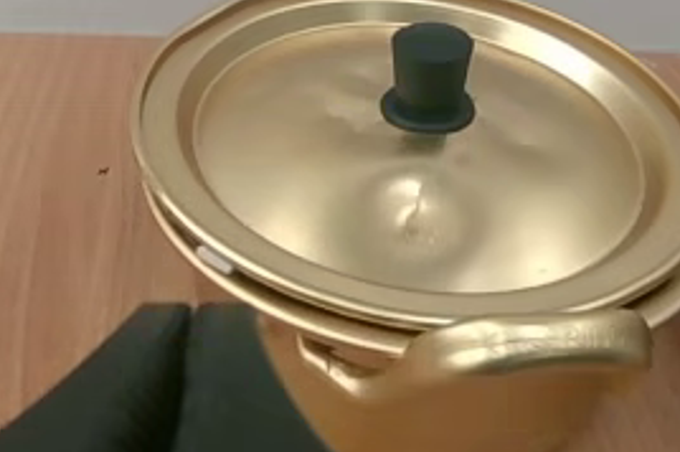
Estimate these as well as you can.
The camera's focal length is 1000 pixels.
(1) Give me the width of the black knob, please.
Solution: About 2.0 cm across.
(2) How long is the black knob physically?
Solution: It measures roughly 3.1 cm.
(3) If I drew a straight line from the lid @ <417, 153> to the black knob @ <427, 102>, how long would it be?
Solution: 1.5 cm or so.
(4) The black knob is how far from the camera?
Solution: It's roughly 28.2 cm from the lens.
